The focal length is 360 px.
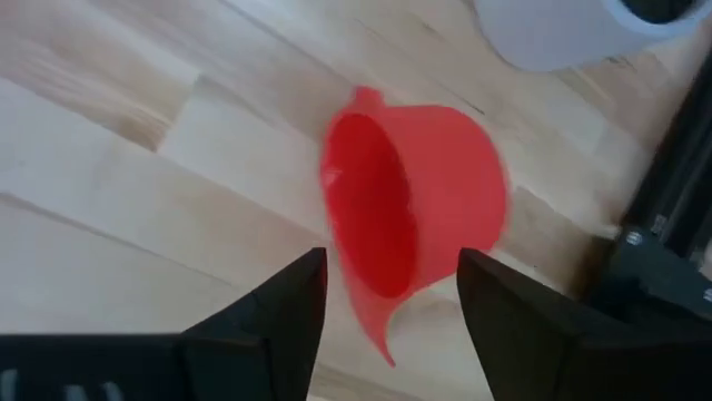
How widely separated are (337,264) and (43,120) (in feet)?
0.49

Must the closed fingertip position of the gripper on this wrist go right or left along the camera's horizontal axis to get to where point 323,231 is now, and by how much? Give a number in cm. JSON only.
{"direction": "left", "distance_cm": 3.2}

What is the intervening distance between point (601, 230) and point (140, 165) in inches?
11.69

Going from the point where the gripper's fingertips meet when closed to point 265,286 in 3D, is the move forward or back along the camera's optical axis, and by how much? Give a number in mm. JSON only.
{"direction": "back", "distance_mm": 31}

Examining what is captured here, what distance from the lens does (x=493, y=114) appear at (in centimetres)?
22.0

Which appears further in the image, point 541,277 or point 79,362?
point 541,277

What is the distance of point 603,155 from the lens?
253mm

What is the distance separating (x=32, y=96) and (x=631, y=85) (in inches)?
13.50

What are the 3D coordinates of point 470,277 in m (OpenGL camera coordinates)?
(0.028, -0.020, -0.095)

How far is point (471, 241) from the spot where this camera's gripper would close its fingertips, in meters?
0.04

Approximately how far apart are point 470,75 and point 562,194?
0.11 meters

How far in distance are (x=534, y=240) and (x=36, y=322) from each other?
28.0cm

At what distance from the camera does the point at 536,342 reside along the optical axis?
66mm

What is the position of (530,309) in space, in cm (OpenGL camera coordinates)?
(3.2, -2.0, -6.8)

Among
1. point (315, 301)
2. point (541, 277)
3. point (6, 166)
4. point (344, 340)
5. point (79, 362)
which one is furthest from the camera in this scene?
point (541, 277)

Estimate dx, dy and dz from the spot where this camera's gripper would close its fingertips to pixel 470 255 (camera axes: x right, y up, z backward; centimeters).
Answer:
(1.9, 0.4, 1.0)

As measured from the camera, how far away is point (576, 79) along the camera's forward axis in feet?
0.77

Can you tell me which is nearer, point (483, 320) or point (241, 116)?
point (483, 320)

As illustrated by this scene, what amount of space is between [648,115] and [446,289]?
197mm

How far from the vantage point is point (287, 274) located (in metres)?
0.09

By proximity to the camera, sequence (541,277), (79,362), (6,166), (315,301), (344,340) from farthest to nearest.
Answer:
(541,277) > (344,340) > (6,166) > (315,301) > (79,362)

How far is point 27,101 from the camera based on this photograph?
0.15 metres

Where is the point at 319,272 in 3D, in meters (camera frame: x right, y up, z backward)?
(-0.010, -0.017, -0.090)

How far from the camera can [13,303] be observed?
6.26 inches

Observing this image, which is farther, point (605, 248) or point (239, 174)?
point (605, 248)

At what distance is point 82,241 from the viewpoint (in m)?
0.16

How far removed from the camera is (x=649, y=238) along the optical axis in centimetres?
25.1
